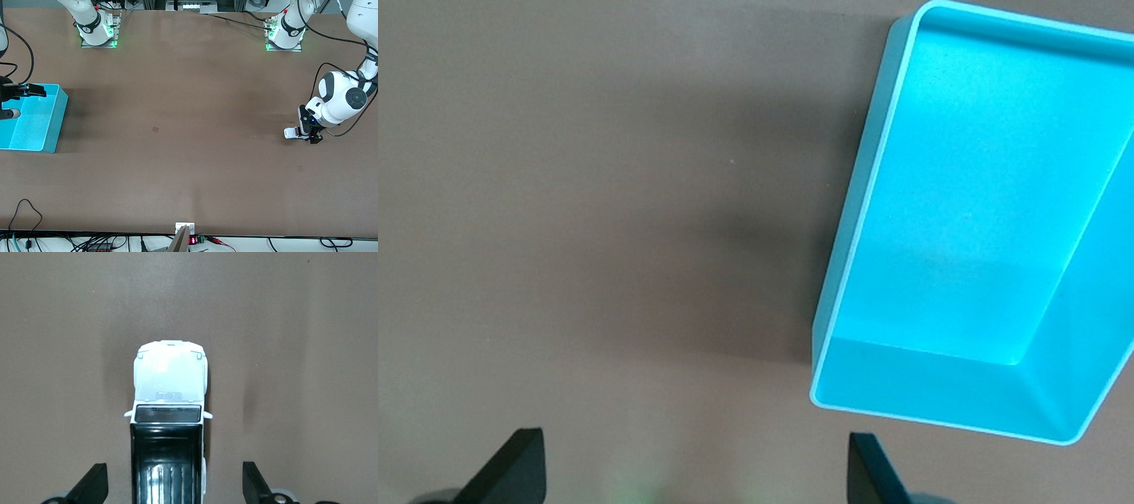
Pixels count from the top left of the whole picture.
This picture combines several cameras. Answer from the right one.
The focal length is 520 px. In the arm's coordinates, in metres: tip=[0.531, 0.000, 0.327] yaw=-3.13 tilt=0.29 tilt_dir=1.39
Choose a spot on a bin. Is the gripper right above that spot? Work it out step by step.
Bin: pixel (866, 257)
Going straight down, the gripper lands at: (739, 178)
Error right in the picture ≈ 0.120 m
Error up in the picture ≈ -0.075 m
Picture right, in the arm's axes = (cos(yaw), sin(yaw)) = (cos(-3.13), sin(-3.13)) = (-1.000, -0.012)
Picture up, in the arm's axes = (-sin(yaw), cos(yaw)) = (0.012, -1.000)
Move = error right · picture right + error up · picture up = 0.120 · (-1.000, -0.012) + (-0.075) · (0.012, -1.000) = (-0.121, 0.074) m
Target = tip + move = (0.531, 0.000) + (-0.121, 0.074) = (0.410, 0.074) m
Distance to move = √((-0.121)² + 0.074²) = 0.142 m
Lined up (within 0.02 m)? 0.142 ≥ 0.02, so no
